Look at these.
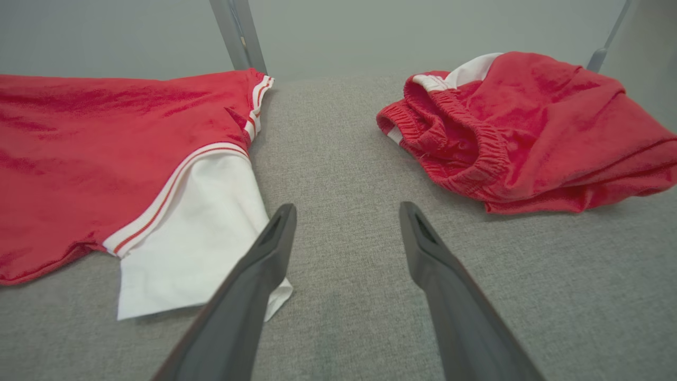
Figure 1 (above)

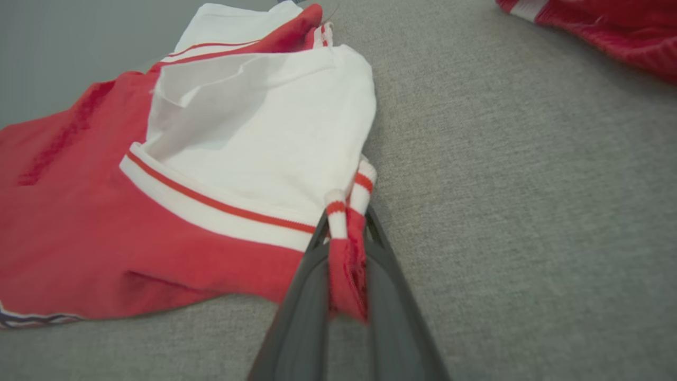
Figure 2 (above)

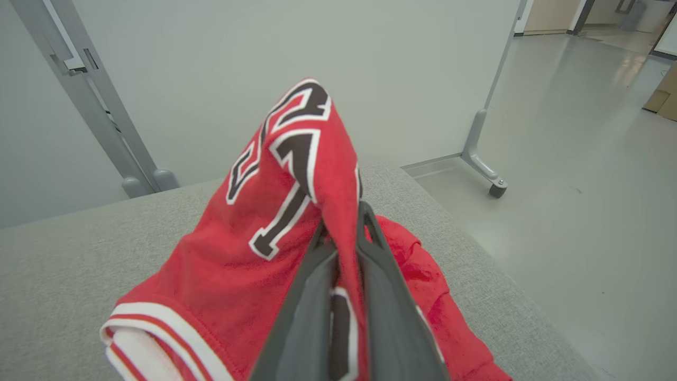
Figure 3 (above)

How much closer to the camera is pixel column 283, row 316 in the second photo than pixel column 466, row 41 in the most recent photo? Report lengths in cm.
66.6 cm.

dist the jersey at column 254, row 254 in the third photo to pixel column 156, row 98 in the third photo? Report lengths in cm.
56.6 cm.

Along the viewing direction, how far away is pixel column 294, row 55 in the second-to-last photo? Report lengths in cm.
15.5 cm.

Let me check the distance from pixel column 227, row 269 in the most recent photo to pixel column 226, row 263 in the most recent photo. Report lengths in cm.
0.3 cm.

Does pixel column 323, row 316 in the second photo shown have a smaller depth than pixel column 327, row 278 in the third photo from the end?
Yes.

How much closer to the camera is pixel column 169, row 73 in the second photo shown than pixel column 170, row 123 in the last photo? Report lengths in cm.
42.4 cm.

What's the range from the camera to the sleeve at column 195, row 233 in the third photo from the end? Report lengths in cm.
16.4 cm.

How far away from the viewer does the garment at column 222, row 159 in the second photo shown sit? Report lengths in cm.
13.4 cm.

